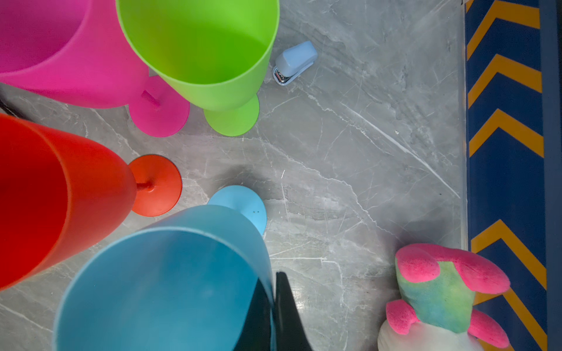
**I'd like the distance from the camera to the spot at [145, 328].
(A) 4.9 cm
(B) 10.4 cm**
(B)

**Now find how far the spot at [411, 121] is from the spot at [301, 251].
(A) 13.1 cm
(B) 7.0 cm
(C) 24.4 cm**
(C)

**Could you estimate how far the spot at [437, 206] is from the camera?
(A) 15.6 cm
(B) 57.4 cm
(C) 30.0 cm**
(C)

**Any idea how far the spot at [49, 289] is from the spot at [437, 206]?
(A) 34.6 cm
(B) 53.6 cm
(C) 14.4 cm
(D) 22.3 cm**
(B)

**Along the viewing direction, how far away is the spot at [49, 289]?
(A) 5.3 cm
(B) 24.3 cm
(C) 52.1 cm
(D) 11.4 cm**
(B)

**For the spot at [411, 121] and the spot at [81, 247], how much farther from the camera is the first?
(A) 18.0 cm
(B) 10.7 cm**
(A)

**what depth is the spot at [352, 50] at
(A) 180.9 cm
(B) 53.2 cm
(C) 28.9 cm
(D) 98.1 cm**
(C)

